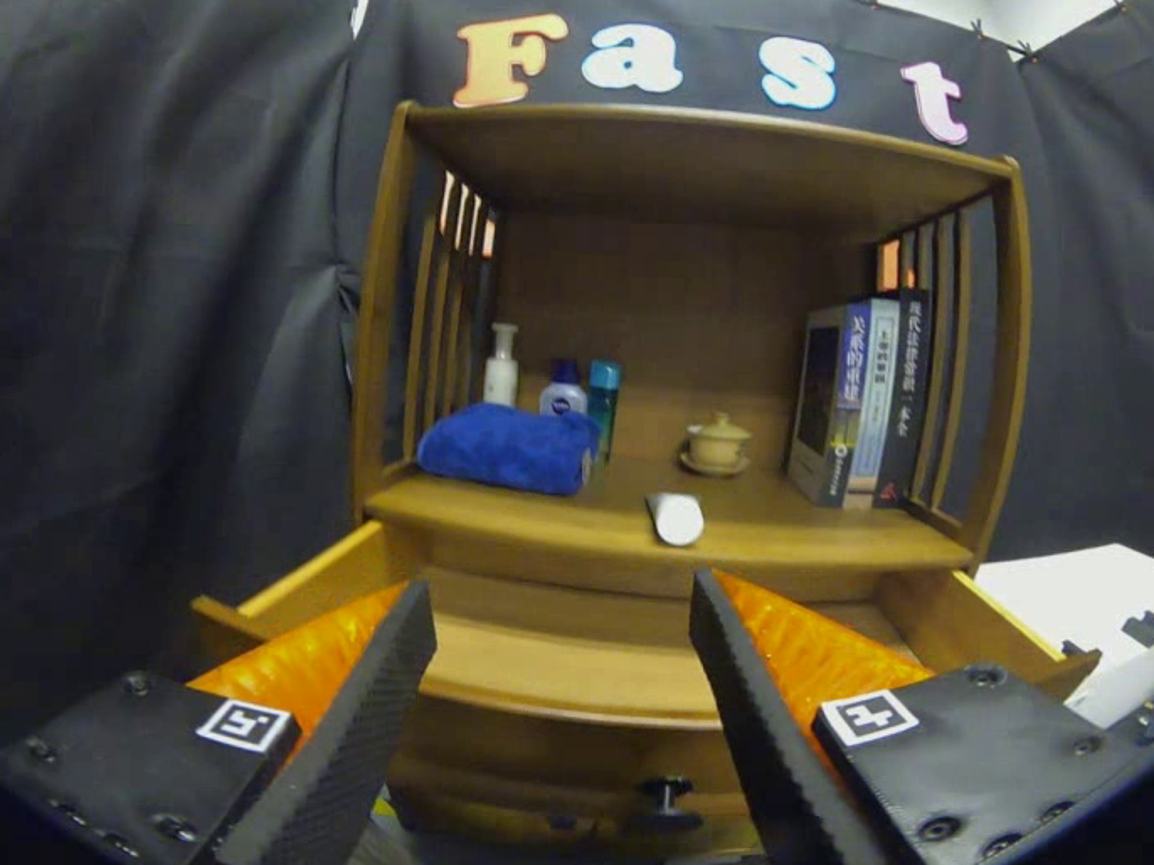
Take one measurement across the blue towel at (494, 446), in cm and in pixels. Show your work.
Actual size ≈ 17.1 cm
Edges: (425, 439), (585, 456)
Size in the image = sqrt((585 - 425)^2 + (456 - 439)^2) = 161 px
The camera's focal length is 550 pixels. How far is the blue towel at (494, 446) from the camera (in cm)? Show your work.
Distance = focal length * actual size / size in the image = 550 * 17.1 / 161 = 58.4 cm
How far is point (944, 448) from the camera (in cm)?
47.6
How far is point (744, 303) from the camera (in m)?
0.776
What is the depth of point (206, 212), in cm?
82.5
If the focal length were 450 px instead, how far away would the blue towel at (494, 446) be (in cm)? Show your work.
Distance = focal length * actual size / size in the image = 450 * 17.1 / 161 = 47.8 cm
